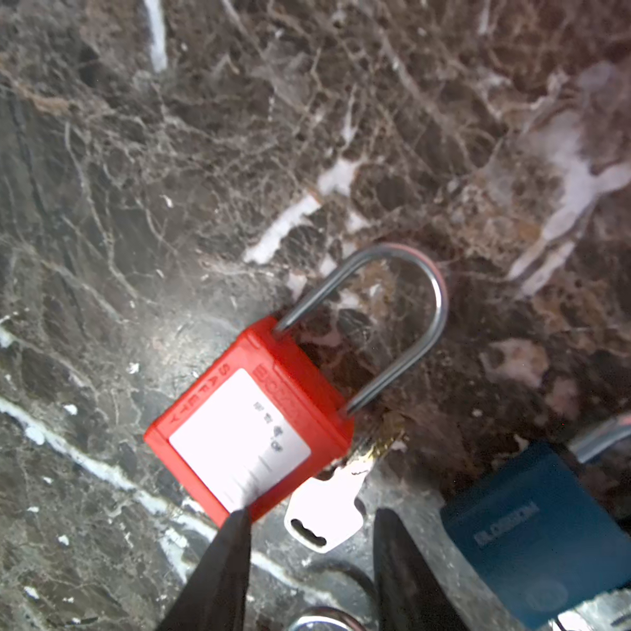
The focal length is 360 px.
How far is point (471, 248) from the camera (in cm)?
9.3
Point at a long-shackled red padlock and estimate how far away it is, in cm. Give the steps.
Pixel: (258, 426)
Edges: (185, 488), (437, 268)
Span in the image = sqrt((437 - 185)^2 + (488 - 268)^2) = 335 px
True span ≈ 8.7 cm
Depth = focal length * true span / span in the image = 360 * 8.7 / 335 = 9.3 cm
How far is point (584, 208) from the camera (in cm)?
8.6
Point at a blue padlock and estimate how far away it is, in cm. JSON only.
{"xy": [542, 542], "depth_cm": 8.9}
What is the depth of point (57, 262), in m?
0.117
